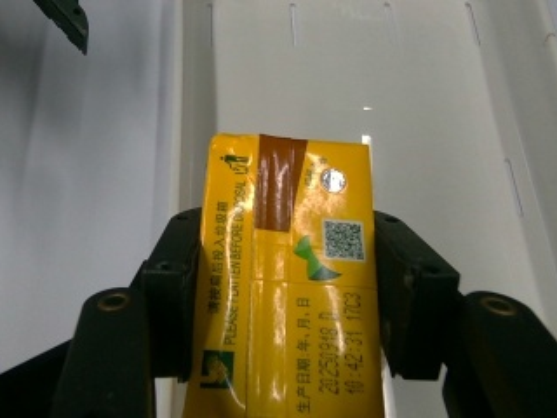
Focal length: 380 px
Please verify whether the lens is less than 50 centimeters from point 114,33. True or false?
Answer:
true
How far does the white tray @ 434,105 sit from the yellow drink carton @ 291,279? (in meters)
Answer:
about 0.204 meters
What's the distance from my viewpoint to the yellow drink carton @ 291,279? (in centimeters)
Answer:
about 8.1 centimeters
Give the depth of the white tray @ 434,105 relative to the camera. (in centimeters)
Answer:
about 24.4 centimeters
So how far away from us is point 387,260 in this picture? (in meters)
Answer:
about 0.082 meters
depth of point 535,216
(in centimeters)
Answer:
about 22.2 centimeters
